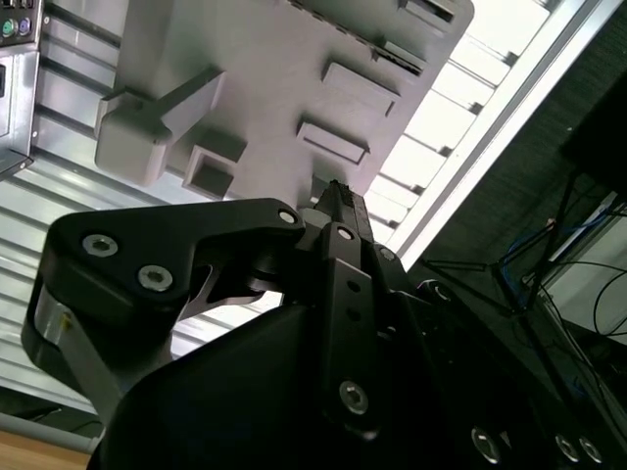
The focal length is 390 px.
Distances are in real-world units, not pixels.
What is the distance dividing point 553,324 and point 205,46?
121.1cm

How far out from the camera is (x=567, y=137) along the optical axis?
112.7 cm

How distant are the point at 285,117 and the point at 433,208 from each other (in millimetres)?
152

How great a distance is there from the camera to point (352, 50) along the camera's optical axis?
274 millimetres

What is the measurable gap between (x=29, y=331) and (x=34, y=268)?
400 millimetres

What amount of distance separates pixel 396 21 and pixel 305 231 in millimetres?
211

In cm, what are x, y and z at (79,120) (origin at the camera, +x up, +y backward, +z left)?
(9.3, -31.8, 19.3)

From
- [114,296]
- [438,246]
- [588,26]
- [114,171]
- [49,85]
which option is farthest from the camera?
[438,246]

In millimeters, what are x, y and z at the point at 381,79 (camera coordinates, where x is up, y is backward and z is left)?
(112, -282, -51)

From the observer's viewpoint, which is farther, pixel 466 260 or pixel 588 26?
pixel 466 260

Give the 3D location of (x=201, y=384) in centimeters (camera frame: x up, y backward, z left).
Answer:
(-2.4, -6.1, 1.8)

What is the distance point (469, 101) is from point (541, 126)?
100.6 cm

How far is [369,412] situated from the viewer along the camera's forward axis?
63 millimetres

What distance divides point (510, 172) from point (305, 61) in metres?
1.109

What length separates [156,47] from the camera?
11.05 inches

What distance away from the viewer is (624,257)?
3.860 feet

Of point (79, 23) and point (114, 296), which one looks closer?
point (114, 296)

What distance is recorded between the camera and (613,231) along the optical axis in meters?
1.133

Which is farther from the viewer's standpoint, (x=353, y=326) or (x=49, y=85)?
(x=49, y=85)

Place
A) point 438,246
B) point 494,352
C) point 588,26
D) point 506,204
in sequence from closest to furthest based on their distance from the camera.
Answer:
point 494,352
point 588,26
point 506,204
point 438,246

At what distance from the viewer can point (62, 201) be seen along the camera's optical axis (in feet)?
1.181

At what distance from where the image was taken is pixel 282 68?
0.928 ft

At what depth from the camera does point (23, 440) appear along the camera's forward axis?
0.828 m
